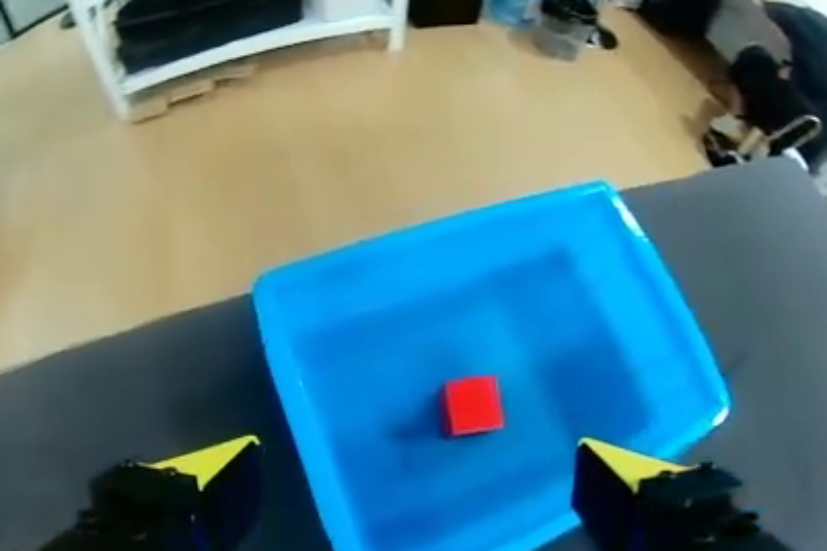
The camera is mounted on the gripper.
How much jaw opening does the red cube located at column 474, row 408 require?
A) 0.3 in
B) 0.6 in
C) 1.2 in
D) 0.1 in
C
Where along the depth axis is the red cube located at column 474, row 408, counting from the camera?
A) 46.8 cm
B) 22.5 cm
B
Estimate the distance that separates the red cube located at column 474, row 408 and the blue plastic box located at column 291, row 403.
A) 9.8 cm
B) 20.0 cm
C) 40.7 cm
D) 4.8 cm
A
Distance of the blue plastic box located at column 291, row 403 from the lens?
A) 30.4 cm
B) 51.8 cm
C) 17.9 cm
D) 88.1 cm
C
